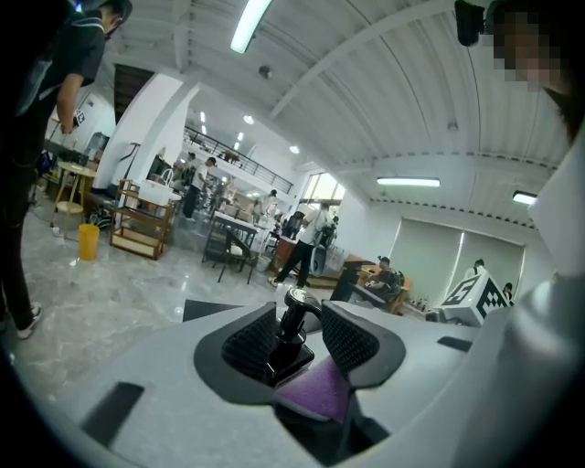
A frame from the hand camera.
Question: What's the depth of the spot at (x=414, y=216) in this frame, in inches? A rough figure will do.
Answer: Measured from the camera, the spot at (x=414, y=216) is 125 in away.

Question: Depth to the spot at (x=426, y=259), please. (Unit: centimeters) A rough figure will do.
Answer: The z-distance from the camera to the spot at (x=426, y=259) is 279 cm.

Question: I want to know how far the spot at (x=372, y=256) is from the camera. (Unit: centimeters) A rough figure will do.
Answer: The distance between the lens and the spot at (x=372, y=256) is 388 cm.

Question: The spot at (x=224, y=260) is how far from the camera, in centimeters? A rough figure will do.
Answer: Seen from the camera, the spot at (x=224, y=260) lies at a depth of 219 cm.

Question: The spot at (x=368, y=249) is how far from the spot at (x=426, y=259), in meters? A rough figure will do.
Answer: Taking depth into account, the spot at (x=426, y=259) and the spot at (x=368, y=249) are 1.66 m apart.

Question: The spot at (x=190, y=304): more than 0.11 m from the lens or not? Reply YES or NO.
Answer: YES

